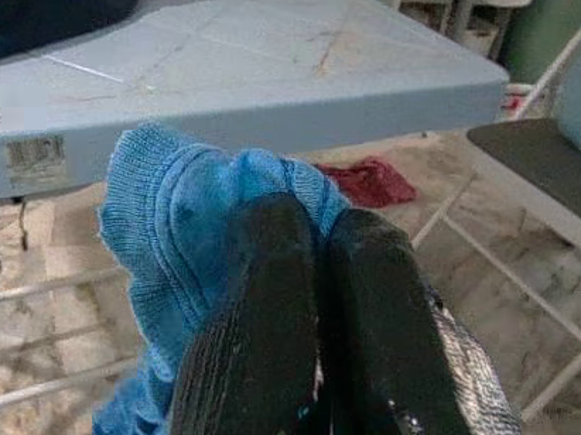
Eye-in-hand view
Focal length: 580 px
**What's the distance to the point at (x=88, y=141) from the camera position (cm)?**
33.3 cm

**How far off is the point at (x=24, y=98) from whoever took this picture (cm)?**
34.5 cm

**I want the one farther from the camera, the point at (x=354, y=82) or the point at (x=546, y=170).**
The point at (x=546, y=170)

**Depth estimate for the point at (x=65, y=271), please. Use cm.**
117.3 cm

